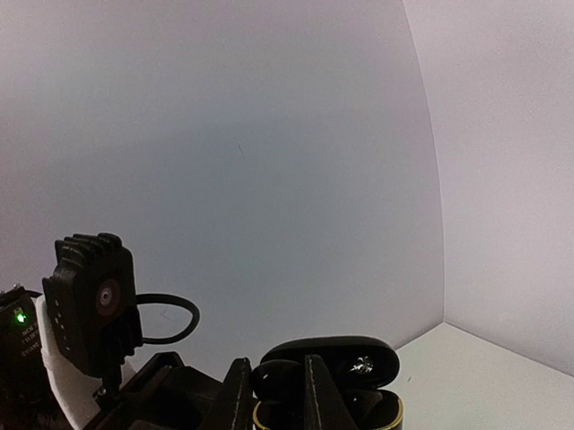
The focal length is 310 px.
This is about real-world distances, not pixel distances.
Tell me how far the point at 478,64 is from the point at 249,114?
0.417 metres

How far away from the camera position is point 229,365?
45.1 centimetres

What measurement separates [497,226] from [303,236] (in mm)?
367

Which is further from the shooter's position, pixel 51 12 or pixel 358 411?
pixel 51 12

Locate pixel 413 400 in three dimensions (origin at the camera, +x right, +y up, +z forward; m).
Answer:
(0.223, -0.310, 0.420)

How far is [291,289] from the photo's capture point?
48.0 cm

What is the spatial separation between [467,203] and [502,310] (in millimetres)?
230

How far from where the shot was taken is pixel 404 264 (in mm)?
568

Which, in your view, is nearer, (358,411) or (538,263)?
(358,411)

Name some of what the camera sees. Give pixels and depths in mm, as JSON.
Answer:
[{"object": "charging case", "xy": [369, 410], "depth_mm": 87}, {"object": "raised lid", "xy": [332, 348], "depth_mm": 106}, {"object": "earbud", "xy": [279, 382], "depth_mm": 90}]

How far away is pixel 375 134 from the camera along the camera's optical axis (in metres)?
0.519

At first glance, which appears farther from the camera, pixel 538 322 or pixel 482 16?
pixel 538 322

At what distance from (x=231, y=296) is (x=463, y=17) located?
2.095 ft

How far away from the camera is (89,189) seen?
360mm

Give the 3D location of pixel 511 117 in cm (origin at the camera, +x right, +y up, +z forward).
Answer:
(38.8, 16.4, 40.0)

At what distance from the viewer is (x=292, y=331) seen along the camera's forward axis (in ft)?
1.601

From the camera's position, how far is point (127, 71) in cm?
36.4

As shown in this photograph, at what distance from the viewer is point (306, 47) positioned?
458 millimetres
